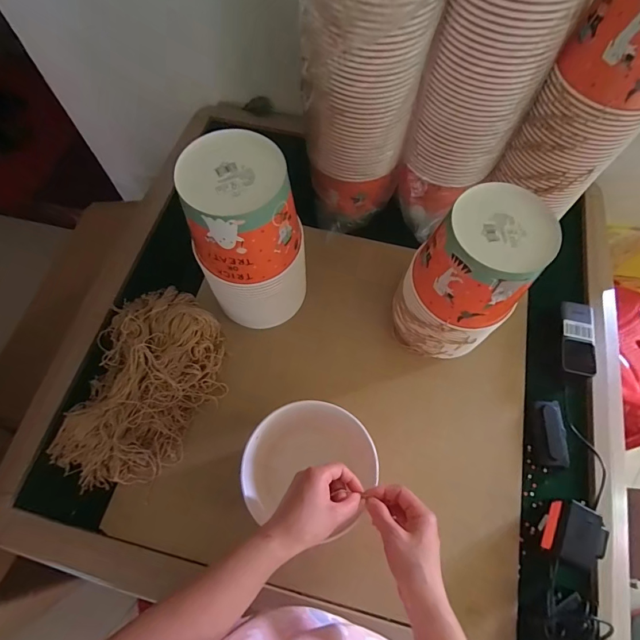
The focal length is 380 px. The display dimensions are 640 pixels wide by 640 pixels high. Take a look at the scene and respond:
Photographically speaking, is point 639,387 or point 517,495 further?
point 639,387

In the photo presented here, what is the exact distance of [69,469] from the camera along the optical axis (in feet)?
1.930

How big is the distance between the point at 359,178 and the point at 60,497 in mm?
689

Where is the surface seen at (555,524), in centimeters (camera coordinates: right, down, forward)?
(32.8, 28.5, 53.5)

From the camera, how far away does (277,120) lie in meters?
0.913

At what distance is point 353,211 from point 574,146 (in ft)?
1.157

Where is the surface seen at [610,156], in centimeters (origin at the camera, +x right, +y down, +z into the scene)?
(43.9, -24.7, 58.1)

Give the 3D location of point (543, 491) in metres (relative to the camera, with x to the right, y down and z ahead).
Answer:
(0.340, 0.261, 0.585)

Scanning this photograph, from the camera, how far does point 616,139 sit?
55.1 cm

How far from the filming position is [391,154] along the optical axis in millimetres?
619

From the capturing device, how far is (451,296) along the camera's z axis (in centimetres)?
50.2

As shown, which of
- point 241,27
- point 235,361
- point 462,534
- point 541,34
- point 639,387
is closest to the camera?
point 541,34

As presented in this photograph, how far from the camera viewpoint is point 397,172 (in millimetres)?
679

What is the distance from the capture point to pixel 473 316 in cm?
51.7

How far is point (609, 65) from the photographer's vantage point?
18.31 inches

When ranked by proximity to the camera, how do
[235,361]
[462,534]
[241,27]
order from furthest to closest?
[241,27] → [235,361] → [462,534]

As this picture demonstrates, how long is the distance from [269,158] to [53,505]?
598 mm

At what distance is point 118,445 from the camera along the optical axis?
56.7cm

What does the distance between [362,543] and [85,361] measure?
53.3 centimetres

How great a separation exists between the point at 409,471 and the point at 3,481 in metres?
0.616

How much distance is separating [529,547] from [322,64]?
0.729 m

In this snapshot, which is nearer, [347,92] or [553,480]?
[347,92]
